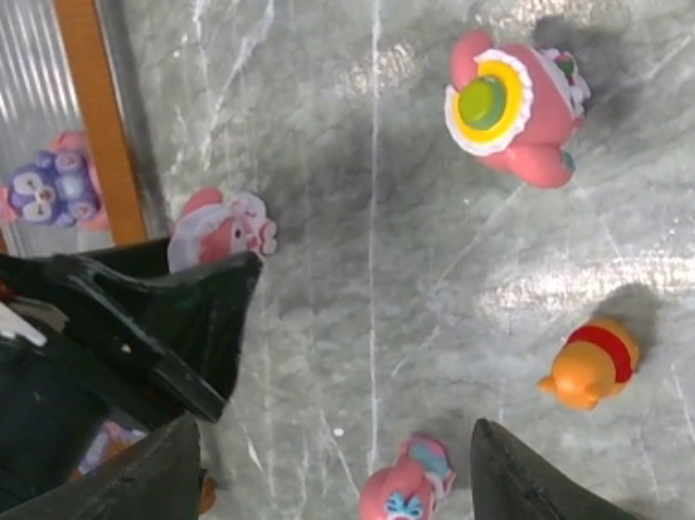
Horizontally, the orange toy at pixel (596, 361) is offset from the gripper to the right.
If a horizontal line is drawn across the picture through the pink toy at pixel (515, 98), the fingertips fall below it.
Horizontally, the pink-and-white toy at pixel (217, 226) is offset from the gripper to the left.
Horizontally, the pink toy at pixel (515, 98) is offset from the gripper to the right.
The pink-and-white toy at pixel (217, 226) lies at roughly 35.1 centimeters from the camera.
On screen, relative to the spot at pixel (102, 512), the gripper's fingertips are higher.
